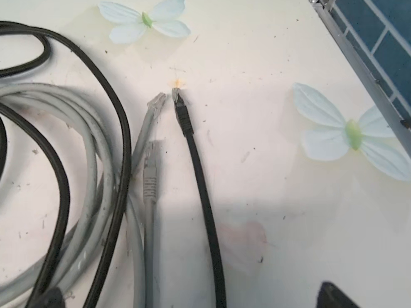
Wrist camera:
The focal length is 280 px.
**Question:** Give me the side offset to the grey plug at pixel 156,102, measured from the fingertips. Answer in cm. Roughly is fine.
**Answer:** 2 to the left

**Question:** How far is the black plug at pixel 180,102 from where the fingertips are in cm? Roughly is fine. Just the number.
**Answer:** 16

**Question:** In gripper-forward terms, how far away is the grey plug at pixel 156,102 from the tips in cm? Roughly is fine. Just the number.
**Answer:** 16

